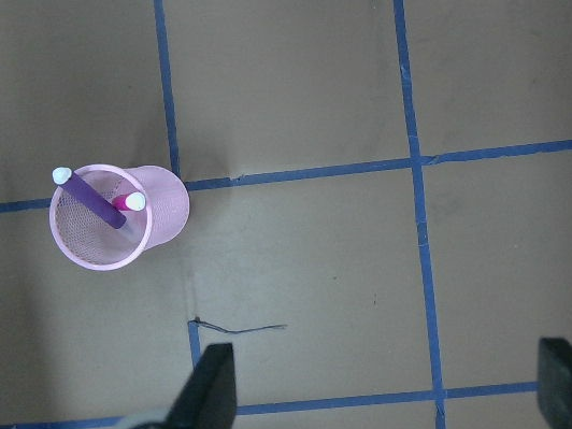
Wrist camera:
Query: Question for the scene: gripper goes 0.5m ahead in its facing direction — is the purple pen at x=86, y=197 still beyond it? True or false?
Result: false
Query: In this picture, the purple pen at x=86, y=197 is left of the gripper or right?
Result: left
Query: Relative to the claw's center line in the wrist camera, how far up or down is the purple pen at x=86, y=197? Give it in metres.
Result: up 0.008
